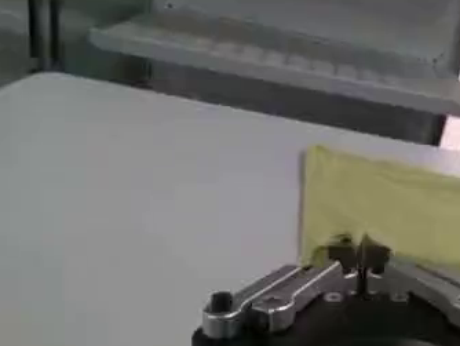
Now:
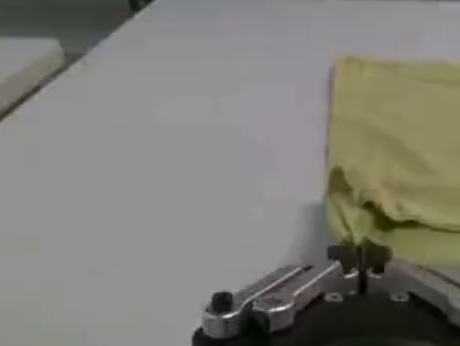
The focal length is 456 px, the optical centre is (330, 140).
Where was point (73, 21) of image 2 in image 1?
out of view
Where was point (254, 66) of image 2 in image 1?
[125, 196]
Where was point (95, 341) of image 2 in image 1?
out of view
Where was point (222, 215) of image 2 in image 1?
out of view
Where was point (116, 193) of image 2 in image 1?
out of view
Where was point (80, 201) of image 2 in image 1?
out of view
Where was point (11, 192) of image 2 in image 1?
out of view
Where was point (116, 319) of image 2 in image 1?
out of view
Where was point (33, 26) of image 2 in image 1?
out of view
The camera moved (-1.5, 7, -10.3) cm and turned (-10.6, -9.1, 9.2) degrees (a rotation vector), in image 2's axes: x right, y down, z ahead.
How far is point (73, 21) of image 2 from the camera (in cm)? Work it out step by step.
In image 1: out of view, so can't triangulate
Depth: about 146.5 cm
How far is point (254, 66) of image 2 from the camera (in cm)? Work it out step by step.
In image 1: (125, 196)
Lens distortion: small
Corrected for the turn = (125, 196) rotated by (10.6, 9.1, -9.2) degrees = (213, 135)
Parallax in y = 135 - 66 = 69 px
Pixels from centre = 135 - 140 = -5 px
Depth = (focal length * move down - pixels from centre * move ahead) / parallax = (456 * 7 - (-5) * (-10.3)) / 69 = (3192 - 51.5) / 69 = 3140.5 / 69 = 45.5 cm
